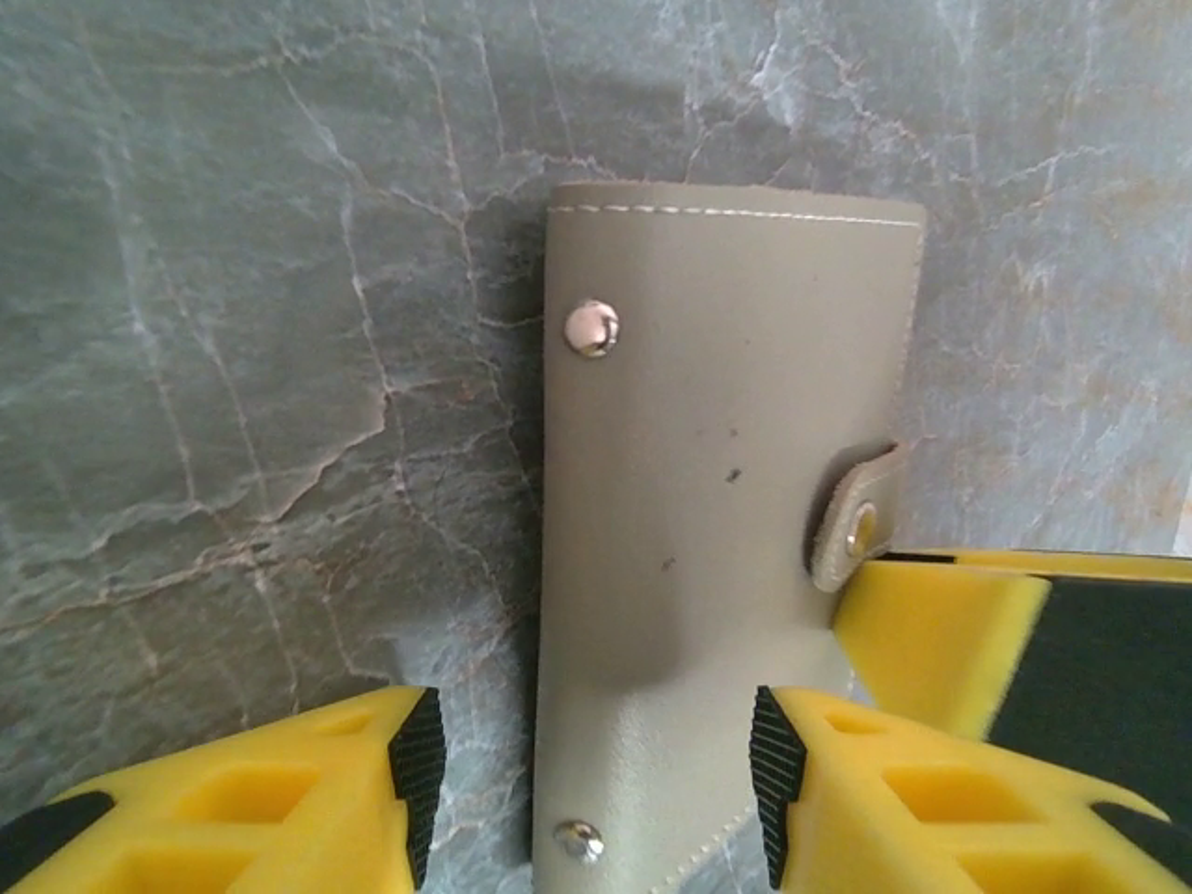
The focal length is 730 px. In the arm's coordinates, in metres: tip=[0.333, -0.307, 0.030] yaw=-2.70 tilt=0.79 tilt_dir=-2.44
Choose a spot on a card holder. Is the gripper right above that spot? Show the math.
Card holder: at (727, 485)
Spot straight below the gripper: (548, 689)
Gap right in the image ≈ 0.024 m
Gap up in the image ≈ 0.026 m
Image right, in the arm's axes = (cos(yaw), sin(yaw)) = (cos(-2.70), sin(-2.70)) = (-0.904, -0.427)
Image up, in the arm's axes = (-sin(yaw), cos(yaw)) = (0.427, -0.904)
Move = gap right · image right + gap up · image up = 0.024 · (-0.904, -0.427) + 0.026 · (0.427, -0.904) = (-0.011, -0.034) m
Goal = tip + move = (0.333, -0.307) + (-0.011, -0.034) = (0.322, -0.341) m
Length of the move = √((-0.011)² + (-0.034)²) = 0.036 m
Lined up (within 0.02 m)? 0.036 ≥ 0.02, so no
